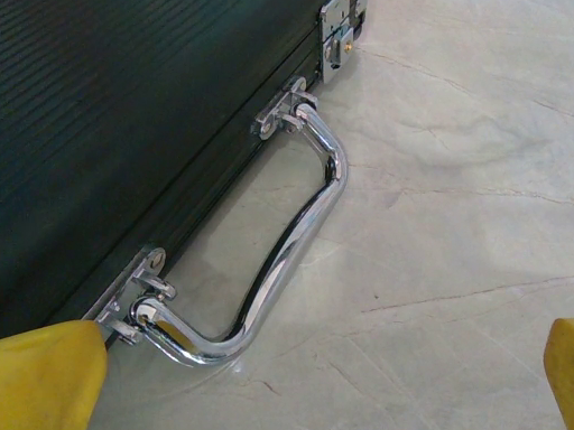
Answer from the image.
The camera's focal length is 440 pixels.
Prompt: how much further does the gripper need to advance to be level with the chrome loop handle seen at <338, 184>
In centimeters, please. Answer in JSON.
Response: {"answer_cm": 9.7}

